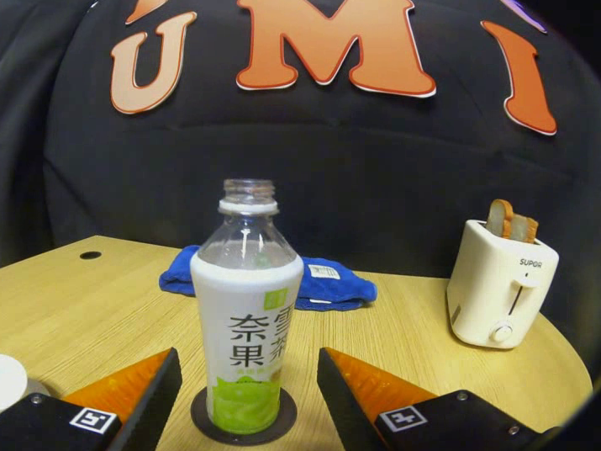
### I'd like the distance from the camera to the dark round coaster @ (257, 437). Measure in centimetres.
Roughly 13.0 centimeters.

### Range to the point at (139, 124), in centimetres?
Roughly 45.4 centimeters.

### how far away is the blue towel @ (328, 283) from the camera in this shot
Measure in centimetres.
Roughly 37.4 centimeters.

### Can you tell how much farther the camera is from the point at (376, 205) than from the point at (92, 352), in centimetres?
Roughly 23.3 centimeters.

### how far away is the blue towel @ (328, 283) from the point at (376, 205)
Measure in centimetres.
Roughly 15.9 centimeters.

